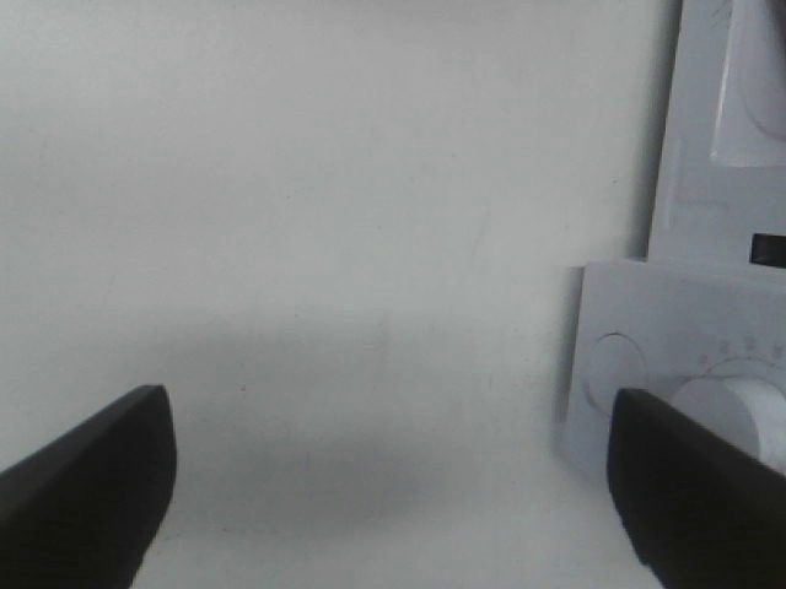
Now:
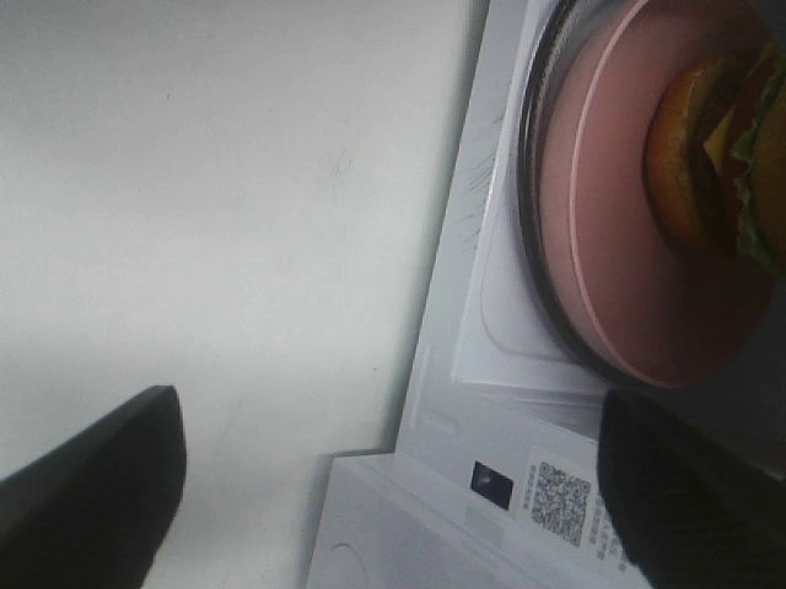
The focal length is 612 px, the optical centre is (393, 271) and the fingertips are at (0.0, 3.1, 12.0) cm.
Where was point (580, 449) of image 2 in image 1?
out of view
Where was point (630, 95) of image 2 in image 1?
out of view
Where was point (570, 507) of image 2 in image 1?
out of view
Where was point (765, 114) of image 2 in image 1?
out of view
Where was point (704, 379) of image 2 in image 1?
out of view
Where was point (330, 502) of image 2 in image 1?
[587, 305]
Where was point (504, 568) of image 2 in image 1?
out of view
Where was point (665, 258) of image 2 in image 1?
out of view
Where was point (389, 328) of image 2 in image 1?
[626, 139]
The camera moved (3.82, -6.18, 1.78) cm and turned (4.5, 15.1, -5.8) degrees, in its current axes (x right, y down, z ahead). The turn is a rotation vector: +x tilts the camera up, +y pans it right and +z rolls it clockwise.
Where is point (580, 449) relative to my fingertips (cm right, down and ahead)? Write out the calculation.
Same point in image 1: out of view, so can't triangulate
Depth ≈ 18.7 cm
Right of the camera = (x - centre x) · depth / focal length = (580 - 393) · 18.7 / 612 = 5.7 cm
Down from the camera = (y - centre y) · depth / focal length = (449 - 271) · 18.7 / 612 = 5.4 cm
From the fingertips = (right, down, depth) - fingertips = (5.7, 5.4, 18.7) - (0.0, 3.1, 12.0) = (5.7, 2.3, 6.7) cm
Between the fingers? no
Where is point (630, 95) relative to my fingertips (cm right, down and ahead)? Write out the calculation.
Same point in image 1: out of view, so can't triangulate
Depth ≈ 31.1 cm
Right of the camera ≈ 11.9 cm
Down from the camera ≈ -8.9 cm
From the fingertips = (right, down, depth) - fingertips = (11.9, -8.9, 31.1) - (0.0, 3.1, 12.0) = (11.9, -12.0, 19.1) cm
Between the fingers? no
